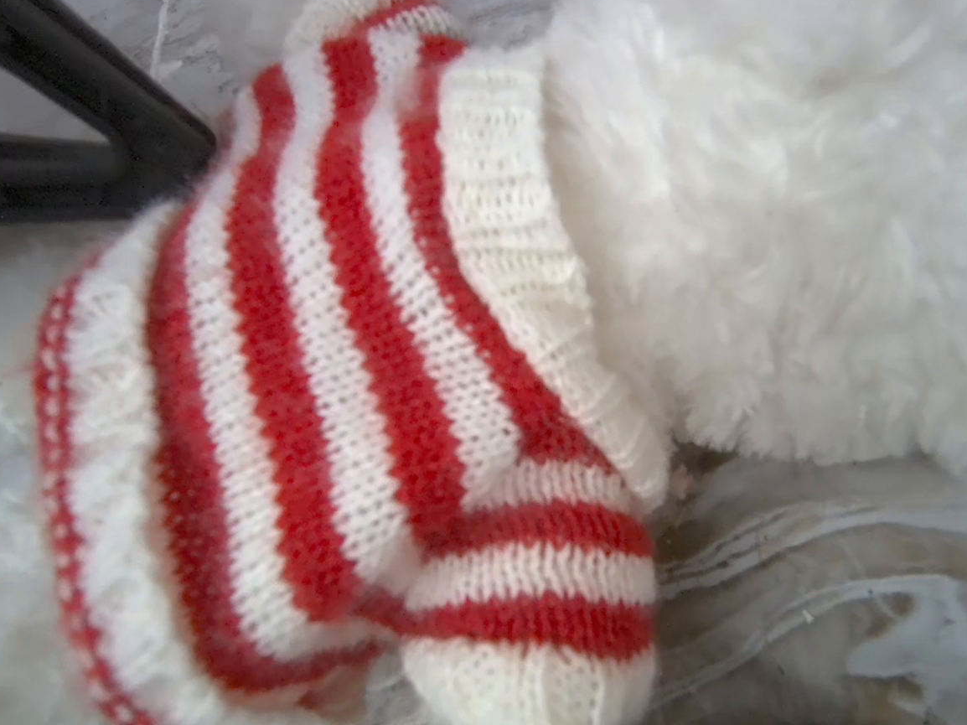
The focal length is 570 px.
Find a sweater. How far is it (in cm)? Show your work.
Pixel: (359, 463)
Endpoints: (38, 355), (628, 391)
Span in the image = √((628 − 38)² + (391 − 355)²) = 591 px
Actual span ≈ 8.7 cm
Depth = focal length × actual span ÷ span in the image = 570 × 8.7 ÷ 591 = 8.4 cm
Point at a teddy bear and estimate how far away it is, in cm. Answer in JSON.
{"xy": [845, 197], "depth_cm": 8.4}
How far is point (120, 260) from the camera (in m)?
0.090
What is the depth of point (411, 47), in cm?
10.9
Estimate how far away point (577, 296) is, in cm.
8.4
